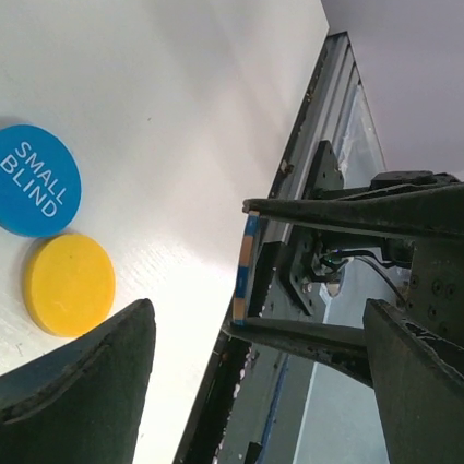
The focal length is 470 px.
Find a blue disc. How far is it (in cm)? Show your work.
Location: (25, 173)
Edge pixels: (27, 125), (27, 236)
Size in the image = 236 - 125 = 111 px
Actual size ~ 4.9 cm
Distance = focal length * actual size / size in the image = 470 * 4.9 / 111 = 20.7 cm
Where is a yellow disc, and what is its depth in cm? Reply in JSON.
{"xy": [70, 271], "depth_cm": 22.3}
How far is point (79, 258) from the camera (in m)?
0.227
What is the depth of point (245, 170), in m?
0.388
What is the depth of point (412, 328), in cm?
11.5
